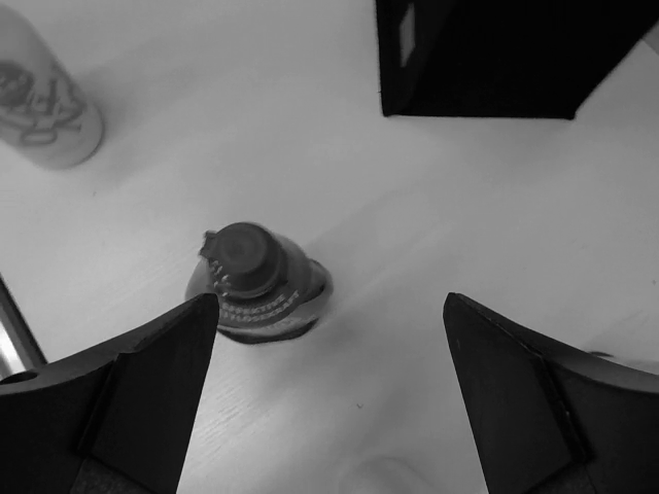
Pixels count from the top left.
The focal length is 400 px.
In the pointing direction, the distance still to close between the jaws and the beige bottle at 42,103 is 194 millimetres.
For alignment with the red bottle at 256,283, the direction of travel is left.
